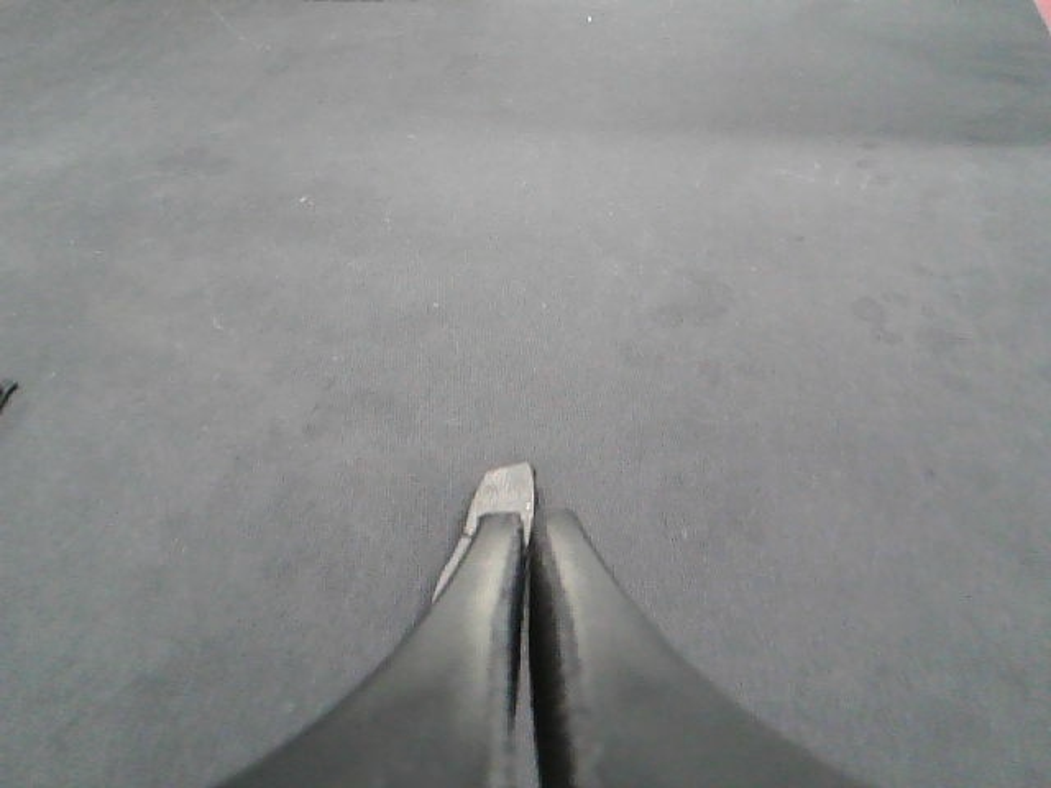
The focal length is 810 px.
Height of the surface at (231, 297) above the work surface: 0.0 inches
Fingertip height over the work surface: 8.9 inches
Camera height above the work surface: 13.0 inches
